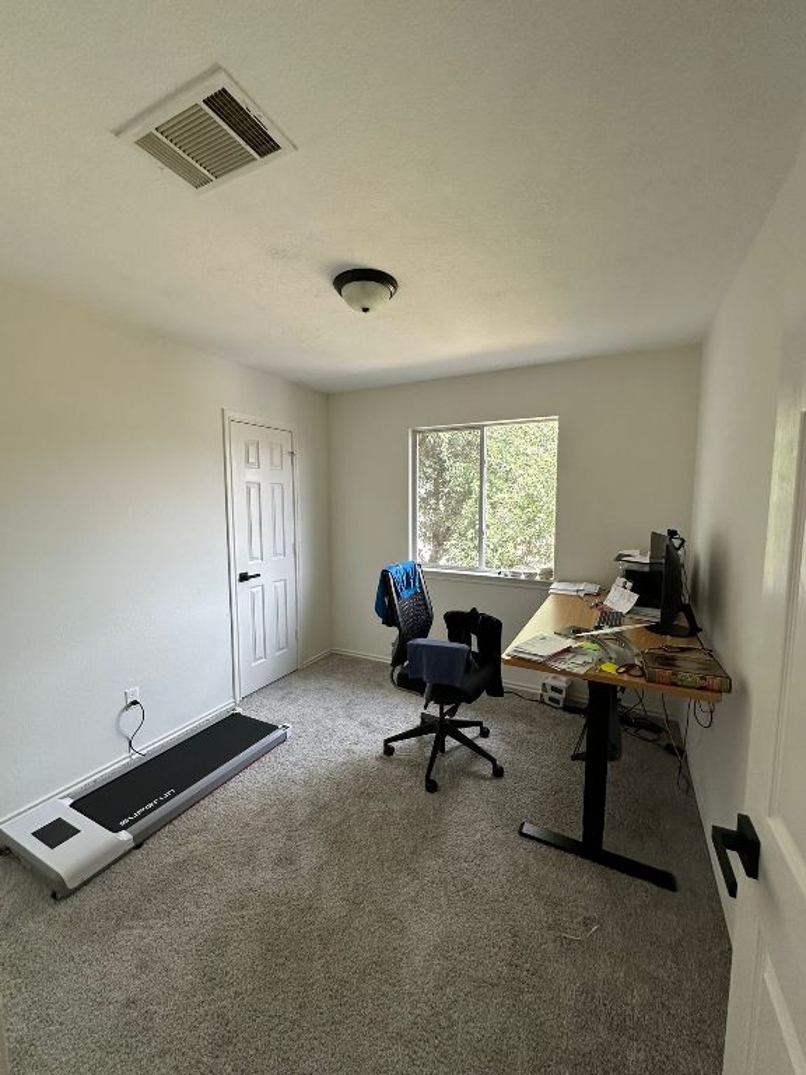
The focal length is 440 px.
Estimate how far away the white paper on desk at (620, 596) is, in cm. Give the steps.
Edge pixels: (621, 581), (606, 607)
True size ≈ 17.9 cm
Apparent size = √((621 - 606)² + (607 - 581)²) = 30 px
Distance from the camera = focal length × true size / apparent size = 440 × 17.9 / 30 = 262.5 cm
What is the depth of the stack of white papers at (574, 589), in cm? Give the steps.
Edge pixels: (549, 588), (600, 589)
True size ≈ 36.3 cm
Apparent size = √((600 - 549)² + (589 - 588)²) = 51 px
Distance from the camera = focal length × true size / apparent size = 440 × 36.3 / 51 = 313.2 cm
